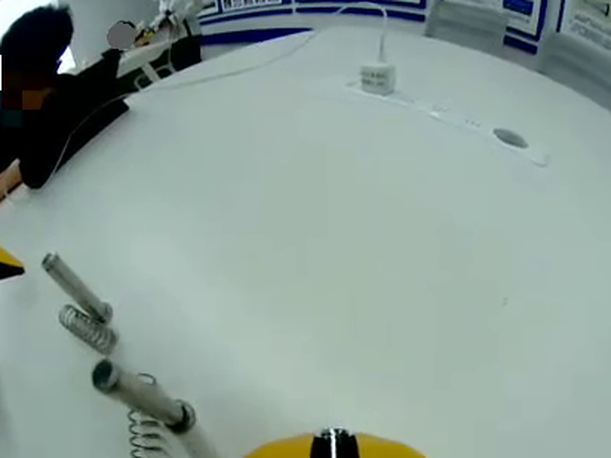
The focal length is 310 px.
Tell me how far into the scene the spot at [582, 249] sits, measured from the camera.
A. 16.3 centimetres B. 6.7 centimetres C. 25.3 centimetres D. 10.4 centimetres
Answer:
A.
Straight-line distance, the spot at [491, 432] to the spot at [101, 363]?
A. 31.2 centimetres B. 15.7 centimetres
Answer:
B.
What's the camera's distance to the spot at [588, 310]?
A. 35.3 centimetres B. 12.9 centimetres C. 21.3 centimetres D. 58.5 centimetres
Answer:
B.
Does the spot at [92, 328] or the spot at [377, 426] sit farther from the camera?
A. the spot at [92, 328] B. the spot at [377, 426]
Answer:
A.
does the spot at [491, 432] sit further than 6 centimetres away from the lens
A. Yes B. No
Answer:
A.
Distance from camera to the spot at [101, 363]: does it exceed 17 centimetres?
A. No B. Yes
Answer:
A.
